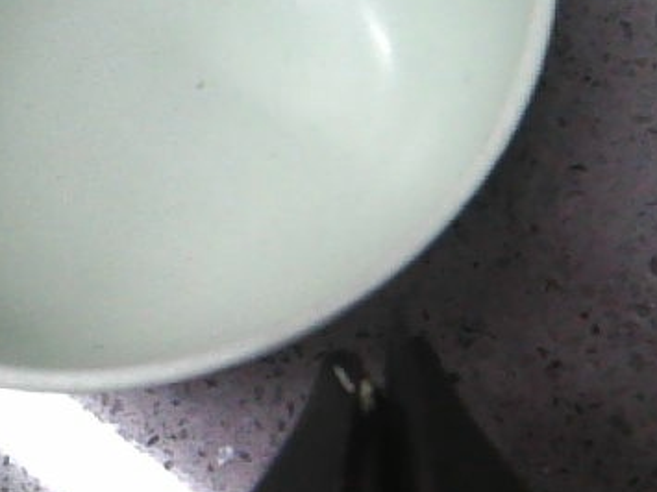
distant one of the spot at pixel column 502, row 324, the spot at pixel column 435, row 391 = spot at pixel column 502, row 324
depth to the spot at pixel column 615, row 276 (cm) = 17
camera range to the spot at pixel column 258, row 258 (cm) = 17
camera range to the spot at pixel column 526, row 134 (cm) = 18
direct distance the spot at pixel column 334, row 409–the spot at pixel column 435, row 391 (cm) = 1
